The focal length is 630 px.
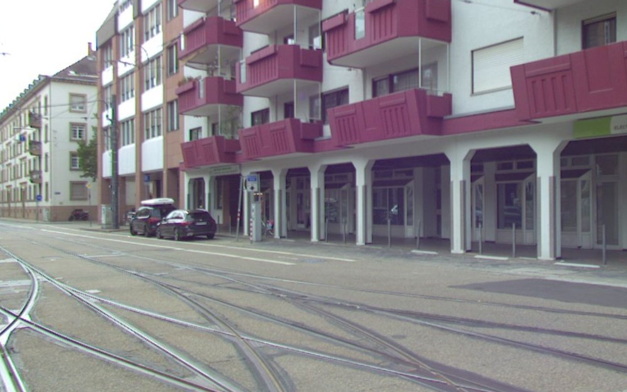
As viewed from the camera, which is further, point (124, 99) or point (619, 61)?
point (124, 99)

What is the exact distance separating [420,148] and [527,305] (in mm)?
10917

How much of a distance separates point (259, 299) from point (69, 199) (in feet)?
219

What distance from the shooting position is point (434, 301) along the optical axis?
9848 mm

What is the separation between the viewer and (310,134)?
24157 mm

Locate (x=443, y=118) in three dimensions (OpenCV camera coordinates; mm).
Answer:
(3783, -2185, 17961)

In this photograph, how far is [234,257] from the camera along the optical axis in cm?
2079

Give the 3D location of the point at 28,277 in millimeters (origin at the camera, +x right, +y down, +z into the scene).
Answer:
(-6863, 1922, 16164)

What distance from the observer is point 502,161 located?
21772 mm

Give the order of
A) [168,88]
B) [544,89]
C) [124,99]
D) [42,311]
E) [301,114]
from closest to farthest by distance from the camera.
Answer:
[42,311] → [544,89] → [301,114] → [168,88] → [124,99]

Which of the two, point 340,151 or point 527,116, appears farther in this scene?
point 340,151

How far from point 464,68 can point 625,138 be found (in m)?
5.23

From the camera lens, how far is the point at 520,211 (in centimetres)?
2078

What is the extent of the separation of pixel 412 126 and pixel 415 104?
700 millimetres

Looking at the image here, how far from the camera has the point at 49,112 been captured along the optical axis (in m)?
71.7

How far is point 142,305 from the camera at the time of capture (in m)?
10.5

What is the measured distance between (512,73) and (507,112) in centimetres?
125

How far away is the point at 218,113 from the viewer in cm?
3291

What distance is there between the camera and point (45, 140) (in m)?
74.7

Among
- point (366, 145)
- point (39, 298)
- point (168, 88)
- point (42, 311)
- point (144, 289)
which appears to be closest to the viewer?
point (42, 311)

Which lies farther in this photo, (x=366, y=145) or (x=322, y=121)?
(x=322, y=121)

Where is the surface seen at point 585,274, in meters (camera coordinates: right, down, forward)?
(5.85, 1.65, 12.97)

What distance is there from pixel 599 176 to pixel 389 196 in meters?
10.2
